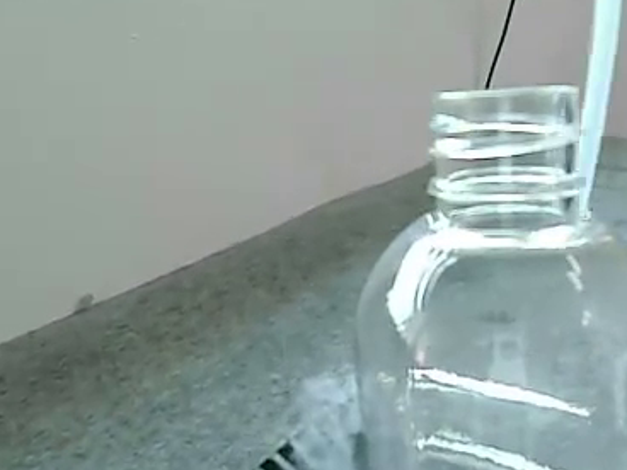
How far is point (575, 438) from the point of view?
10.6cm

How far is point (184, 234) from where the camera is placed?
0.558m

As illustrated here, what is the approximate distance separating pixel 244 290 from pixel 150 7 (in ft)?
0.613

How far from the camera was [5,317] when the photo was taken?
496mm

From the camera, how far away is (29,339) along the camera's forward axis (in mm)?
494

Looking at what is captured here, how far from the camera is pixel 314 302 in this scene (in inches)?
18.98

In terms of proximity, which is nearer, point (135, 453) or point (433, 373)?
point (433, 373)

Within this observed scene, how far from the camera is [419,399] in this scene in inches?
4.51

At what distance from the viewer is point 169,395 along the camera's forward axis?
409mm

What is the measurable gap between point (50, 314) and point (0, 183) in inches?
3.45

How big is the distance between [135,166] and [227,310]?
0.386 ft

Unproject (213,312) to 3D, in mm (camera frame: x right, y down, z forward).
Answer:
(-62, 49, 489)

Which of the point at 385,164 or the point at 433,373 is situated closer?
the point at 433,373

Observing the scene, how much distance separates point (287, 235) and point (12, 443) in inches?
9.94

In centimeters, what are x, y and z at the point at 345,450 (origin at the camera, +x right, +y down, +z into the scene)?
(0.5, 3.3, 11.7)

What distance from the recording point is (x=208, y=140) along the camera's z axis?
555mm

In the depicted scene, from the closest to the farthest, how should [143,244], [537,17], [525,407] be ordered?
1. [525,407]
2. [143,244]
3. [537,17]

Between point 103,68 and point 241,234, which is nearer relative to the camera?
point 103,68

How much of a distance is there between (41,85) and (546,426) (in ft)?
1.434

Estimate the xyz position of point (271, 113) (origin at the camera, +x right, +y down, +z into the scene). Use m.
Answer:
(-0.030, -0.089, 0.582)

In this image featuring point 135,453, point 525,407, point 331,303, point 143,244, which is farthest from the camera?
point 143,244

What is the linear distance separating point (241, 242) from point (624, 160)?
32.7 cm

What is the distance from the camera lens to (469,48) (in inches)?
27.30
